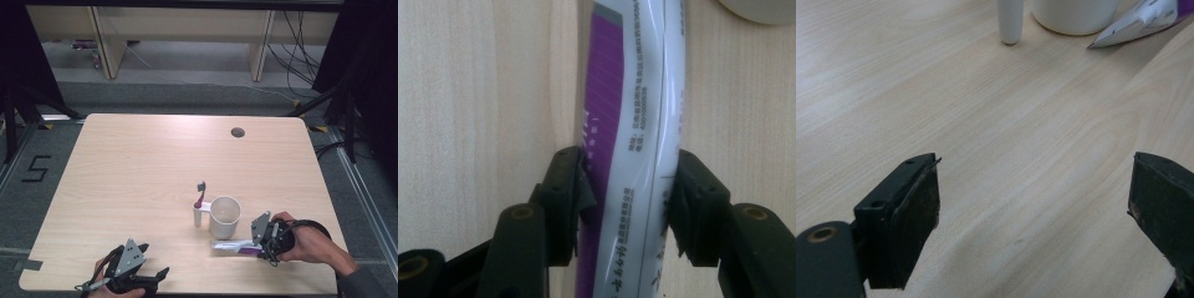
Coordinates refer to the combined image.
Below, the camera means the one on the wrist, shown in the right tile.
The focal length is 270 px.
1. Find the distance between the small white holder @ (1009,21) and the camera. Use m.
0.190 meters.
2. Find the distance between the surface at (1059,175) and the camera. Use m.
0.143 meters.
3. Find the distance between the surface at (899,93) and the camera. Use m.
0.183 meters.
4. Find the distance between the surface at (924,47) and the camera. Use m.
0.212 meters.
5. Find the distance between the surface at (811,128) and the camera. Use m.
0.169 meters.
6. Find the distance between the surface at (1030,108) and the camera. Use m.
0.171 meters.
